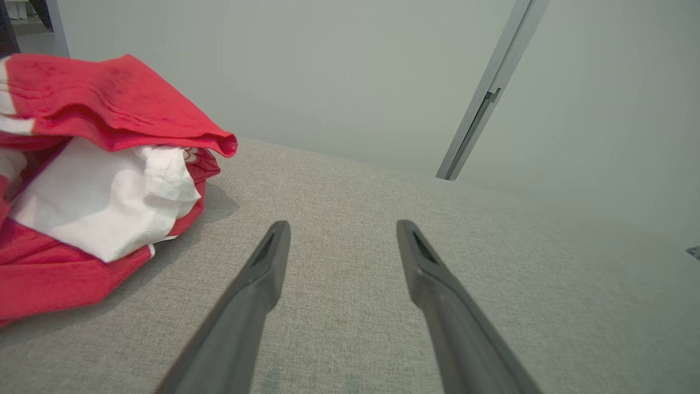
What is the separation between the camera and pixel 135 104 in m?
0.18

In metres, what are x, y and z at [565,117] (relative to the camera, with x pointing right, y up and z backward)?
(0.541, 0.182, -0.656)

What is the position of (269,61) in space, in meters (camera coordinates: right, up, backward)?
(-0.169, 0.278, -0.580)

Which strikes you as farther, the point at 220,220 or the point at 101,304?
the point at 220,220

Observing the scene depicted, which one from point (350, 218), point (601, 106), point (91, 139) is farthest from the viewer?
point (601, 106)

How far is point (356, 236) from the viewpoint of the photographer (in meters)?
0.26

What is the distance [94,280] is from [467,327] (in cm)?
20.2

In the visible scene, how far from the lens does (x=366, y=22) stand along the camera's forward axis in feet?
1.79

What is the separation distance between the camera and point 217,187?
285 mm

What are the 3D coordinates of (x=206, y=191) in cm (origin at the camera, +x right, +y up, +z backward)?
(-14.3, -0.2, -27.4)

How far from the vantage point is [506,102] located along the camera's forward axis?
25.32 inches

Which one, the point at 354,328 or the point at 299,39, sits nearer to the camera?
the point at 354,328

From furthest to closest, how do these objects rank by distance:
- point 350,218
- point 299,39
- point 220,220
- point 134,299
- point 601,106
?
point 601,106, point 299,39, point 350,218, point 220,220, point 134,299

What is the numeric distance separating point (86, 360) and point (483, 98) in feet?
2.46

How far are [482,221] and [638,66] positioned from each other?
653 mm

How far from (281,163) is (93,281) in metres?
0.24

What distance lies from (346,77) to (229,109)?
11.18 inches

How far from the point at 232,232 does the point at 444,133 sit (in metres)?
0.59

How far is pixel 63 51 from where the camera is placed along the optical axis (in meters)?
0.55

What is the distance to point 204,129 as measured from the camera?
20.6cm

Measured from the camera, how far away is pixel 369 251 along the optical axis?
25.1 centimetres

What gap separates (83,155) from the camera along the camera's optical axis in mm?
168
